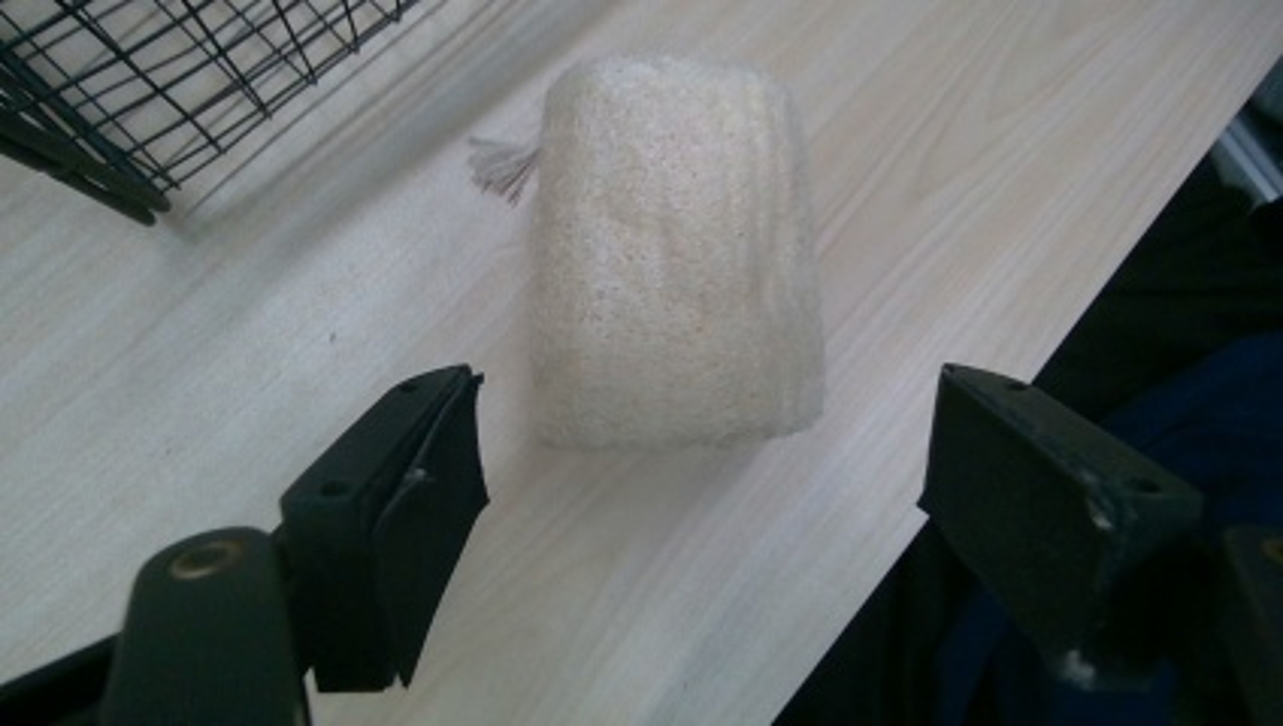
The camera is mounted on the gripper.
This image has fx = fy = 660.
How far should the jaws open to grab the loofah at (673, 258)? Give it in centimeters. Leave out the unit.
6.0

Quick one: depth of the loofah at (673, 258)? Give it in centimeters. Leave out the unit.
12.4

